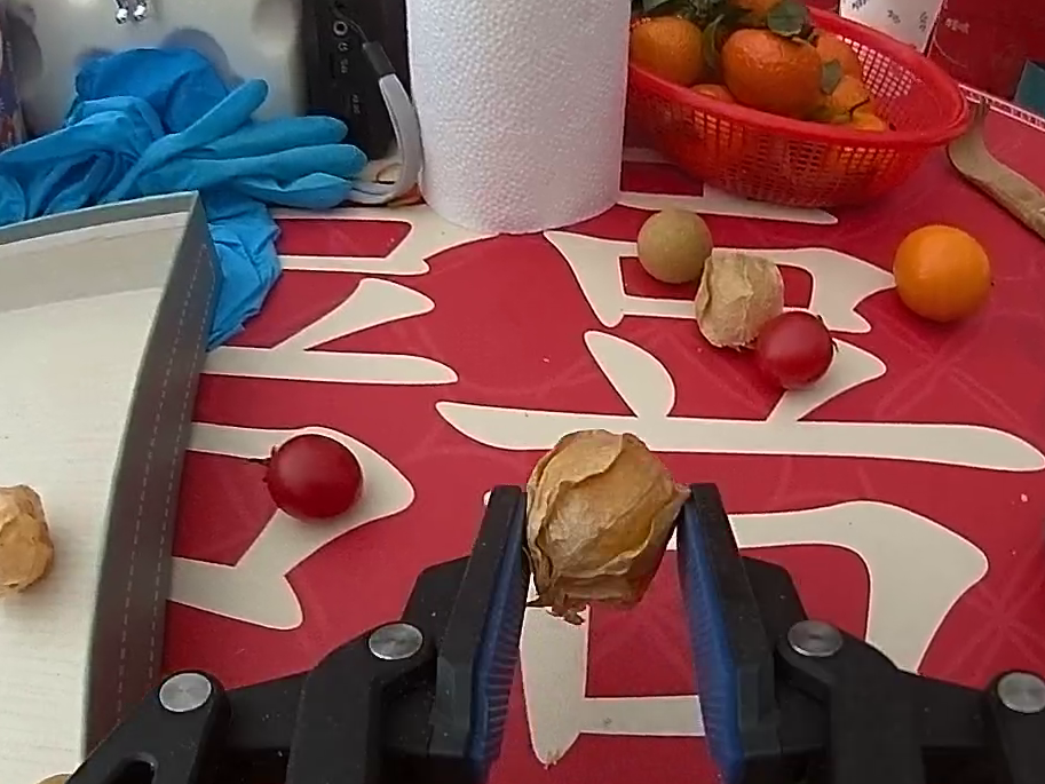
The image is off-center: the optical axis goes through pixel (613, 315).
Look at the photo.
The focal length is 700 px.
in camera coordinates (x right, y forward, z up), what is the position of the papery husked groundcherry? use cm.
(0.0, 10.5, -3.1)
